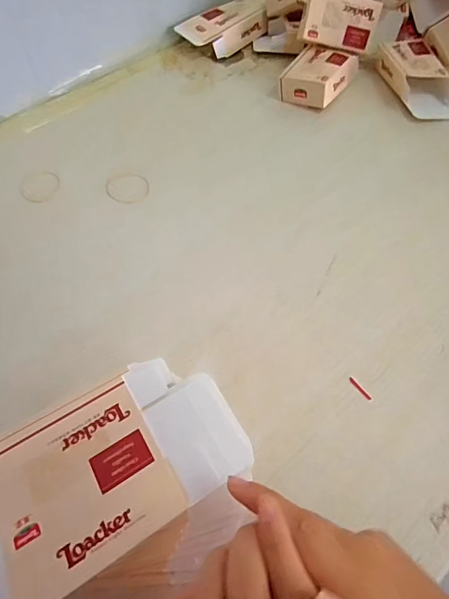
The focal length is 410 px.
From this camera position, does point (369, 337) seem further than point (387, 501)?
Yes

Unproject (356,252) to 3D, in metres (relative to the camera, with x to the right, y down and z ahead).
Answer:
(0.141, -0.051, 0.429)

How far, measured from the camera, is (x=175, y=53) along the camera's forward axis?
2.087 ft

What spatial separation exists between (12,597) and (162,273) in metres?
0.274

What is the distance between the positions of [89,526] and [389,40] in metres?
0.693

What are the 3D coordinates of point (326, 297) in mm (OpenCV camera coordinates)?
(101, -2, 399)

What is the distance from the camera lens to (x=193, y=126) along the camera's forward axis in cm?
53.3

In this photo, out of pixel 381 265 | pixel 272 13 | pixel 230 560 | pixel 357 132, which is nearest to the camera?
pixel 230 560

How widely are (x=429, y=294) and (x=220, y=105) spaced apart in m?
0.377

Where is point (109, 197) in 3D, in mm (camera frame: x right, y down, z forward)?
(-136, -121, 480)

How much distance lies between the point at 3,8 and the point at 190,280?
0.417 meters

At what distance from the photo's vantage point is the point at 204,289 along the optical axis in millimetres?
409

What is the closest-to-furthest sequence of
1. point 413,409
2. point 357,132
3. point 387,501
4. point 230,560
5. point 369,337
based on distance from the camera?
point 230,560, point 387,501, point 413,409, point 369,337, point 357,132

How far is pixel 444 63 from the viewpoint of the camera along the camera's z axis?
1.834 feet

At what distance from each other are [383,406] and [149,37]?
615mm

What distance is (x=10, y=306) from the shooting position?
0.408 m

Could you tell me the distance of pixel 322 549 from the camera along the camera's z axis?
0.616 feet

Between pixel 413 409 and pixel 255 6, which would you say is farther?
pixel 255 6

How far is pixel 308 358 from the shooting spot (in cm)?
36.9

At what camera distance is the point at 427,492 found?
310mm

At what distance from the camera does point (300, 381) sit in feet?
1.176

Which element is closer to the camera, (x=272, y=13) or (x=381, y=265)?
(x=381, y=265)

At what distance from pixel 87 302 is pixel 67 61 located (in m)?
0.386
